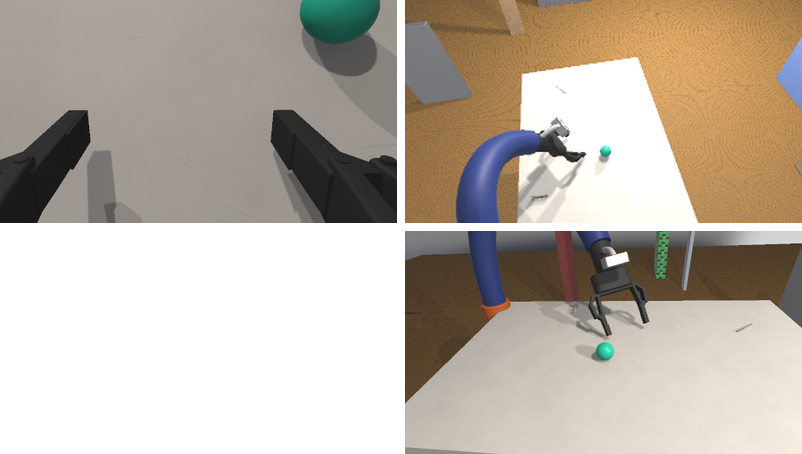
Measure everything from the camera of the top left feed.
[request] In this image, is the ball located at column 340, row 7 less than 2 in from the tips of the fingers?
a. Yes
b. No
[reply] b
